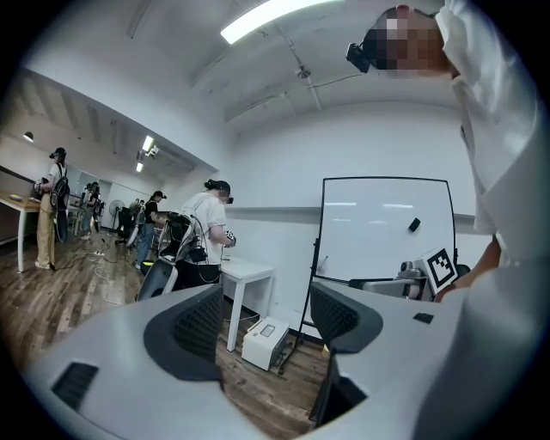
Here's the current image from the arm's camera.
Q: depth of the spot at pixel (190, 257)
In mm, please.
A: 843 mm
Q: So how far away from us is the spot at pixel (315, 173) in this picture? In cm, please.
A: 145.9 cm
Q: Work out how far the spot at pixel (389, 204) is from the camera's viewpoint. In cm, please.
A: 86.2 cm
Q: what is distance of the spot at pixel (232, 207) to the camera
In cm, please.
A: 201.6 cm
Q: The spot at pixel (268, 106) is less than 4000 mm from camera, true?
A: yep
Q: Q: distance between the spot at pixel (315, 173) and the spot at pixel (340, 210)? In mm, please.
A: 629 mm
